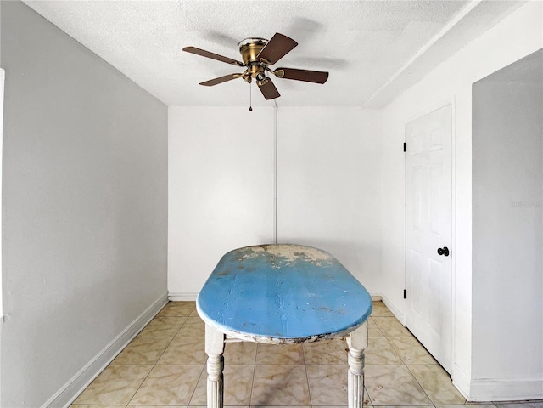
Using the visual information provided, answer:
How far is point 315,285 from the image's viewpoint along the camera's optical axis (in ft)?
5.10

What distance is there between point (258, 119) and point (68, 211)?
2.16 metres

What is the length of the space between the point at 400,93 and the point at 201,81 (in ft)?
6.60

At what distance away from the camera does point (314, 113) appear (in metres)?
3.11

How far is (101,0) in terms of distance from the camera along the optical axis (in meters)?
1.35

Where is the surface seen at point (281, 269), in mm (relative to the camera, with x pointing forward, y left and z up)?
(1890, -73, -488)

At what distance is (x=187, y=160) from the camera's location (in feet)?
10.3

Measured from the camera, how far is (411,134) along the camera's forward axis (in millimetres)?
2428

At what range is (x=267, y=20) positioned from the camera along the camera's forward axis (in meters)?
1.50

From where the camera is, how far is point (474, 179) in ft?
5.31

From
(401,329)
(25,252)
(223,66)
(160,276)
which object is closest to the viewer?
(25,252)

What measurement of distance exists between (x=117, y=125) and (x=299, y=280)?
6.52ft

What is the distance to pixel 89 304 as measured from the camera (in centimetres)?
184

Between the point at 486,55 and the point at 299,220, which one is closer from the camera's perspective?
the point at 486,55

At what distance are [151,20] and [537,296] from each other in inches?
117

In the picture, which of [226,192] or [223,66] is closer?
[223,66]

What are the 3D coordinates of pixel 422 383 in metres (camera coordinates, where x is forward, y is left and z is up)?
(1.81, -1.09, -1.29)

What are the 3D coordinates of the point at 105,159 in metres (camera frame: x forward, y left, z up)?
(2.01, 1.33, 0.36)

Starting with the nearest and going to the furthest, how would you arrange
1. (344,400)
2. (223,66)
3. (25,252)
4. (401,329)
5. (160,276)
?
(25,252) < (344,400) < (223,66) < (401,329) < (160,276)

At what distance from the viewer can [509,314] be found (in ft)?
5.34

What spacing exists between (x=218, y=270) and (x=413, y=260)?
1845mm

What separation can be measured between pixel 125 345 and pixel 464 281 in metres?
2.76

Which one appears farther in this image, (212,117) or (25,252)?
(212,117)
